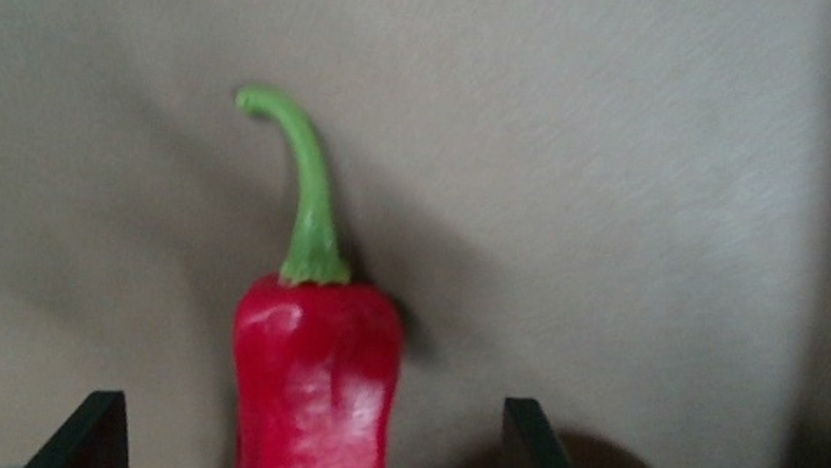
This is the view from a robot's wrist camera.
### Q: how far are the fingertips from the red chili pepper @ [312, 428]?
0.8 inches

